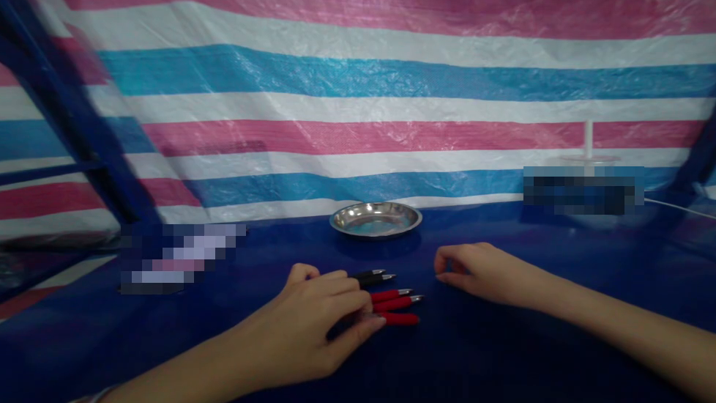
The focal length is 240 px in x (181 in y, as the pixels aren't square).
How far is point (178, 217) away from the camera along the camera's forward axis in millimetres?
515

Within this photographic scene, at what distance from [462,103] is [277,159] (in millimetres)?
376

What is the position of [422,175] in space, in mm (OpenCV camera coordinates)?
(134, -71, 482)

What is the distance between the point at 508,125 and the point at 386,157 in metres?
0.26

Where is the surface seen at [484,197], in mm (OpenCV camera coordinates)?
(285, -11, 508)

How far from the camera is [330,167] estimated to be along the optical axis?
430 millimetres

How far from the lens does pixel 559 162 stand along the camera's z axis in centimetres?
46.3

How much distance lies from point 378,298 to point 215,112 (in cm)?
45.8

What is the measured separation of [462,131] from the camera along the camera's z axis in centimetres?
44.4

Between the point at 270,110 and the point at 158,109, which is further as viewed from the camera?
the point at 158,109

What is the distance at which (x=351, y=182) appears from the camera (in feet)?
1.48

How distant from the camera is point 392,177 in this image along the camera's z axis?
477mm

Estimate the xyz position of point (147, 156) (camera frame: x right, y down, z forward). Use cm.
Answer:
(-34.8, -10.0, 43.5)

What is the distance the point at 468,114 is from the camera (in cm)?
43.4

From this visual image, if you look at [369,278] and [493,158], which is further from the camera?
[493,158]

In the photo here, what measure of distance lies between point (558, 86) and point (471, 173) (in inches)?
11.08

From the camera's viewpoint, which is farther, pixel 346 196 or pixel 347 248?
pixel 346 196

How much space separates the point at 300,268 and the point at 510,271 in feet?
0.58

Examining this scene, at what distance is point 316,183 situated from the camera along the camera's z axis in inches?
18.91

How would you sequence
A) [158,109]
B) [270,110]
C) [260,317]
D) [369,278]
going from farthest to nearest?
[158,109], [270,110], [369,278], [260,317]

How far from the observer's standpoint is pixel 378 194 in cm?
47.8

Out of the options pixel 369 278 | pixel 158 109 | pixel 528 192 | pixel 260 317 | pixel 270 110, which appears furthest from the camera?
pixel 528 192

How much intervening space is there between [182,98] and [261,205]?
0.876ft
